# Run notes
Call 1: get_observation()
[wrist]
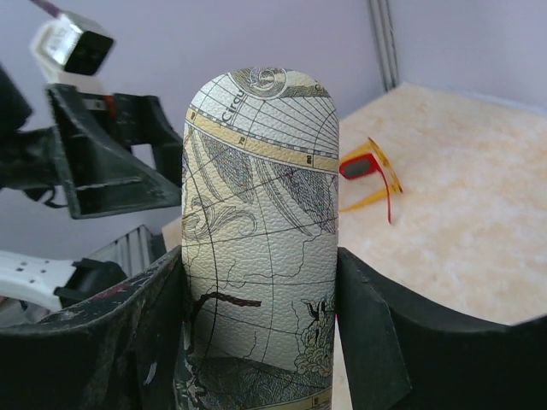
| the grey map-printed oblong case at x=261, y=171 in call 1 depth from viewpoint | 11.1 cm |
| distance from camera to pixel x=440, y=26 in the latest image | 67.3 cm |
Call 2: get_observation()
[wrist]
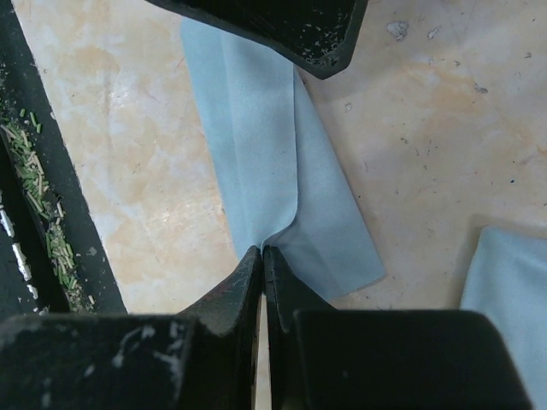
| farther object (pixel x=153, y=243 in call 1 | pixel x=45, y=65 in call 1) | Pixel x=153, y=243 in call 1 |
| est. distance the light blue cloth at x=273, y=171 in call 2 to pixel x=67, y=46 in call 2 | 12.0 cm |
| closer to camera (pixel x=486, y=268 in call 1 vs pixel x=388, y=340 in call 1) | Pixel x=388, y=340 in call 1 |
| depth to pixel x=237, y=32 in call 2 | 9.4 cm |
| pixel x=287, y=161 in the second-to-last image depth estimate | 11.2 cm |
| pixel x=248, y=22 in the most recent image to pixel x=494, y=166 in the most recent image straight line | 11.8 cm |
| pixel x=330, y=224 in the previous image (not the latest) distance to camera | 11.9 cm |
